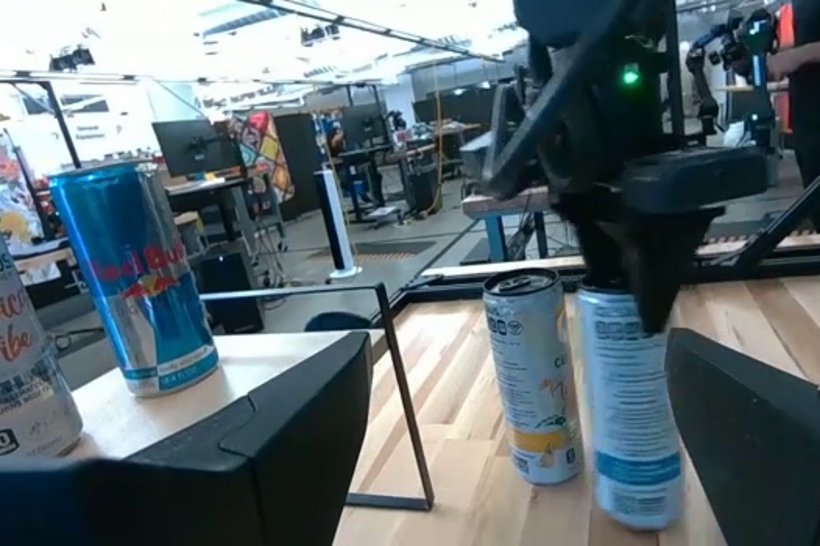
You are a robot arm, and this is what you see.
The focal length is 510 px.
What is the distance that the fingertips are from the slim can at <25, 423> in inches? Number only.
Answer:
10.3
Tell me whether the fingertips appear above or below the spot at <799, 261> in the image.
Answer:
below
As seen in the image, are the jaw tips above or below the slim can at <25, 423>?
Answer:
above
